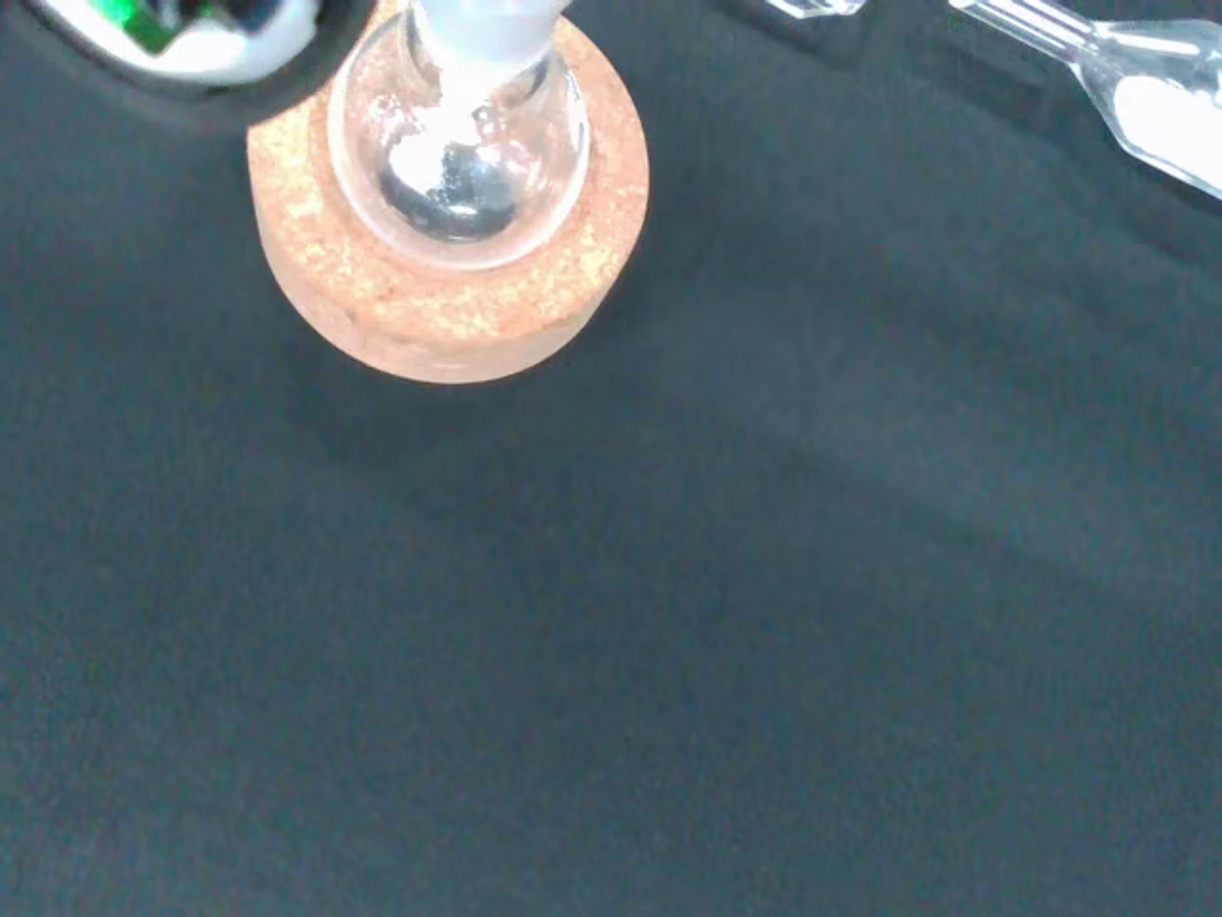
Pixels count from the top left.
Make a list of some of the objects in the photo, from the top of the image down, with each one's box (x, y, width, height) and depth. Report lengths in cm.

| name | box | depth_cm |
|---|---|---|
| clear glass flask | [949, 0, 273, 199] | 30.2 |
| clear glass flask | [328, 0, 262, 269] | 20.7 |
| round cork stand | [248, 19, 401, 365] | 22.0 |

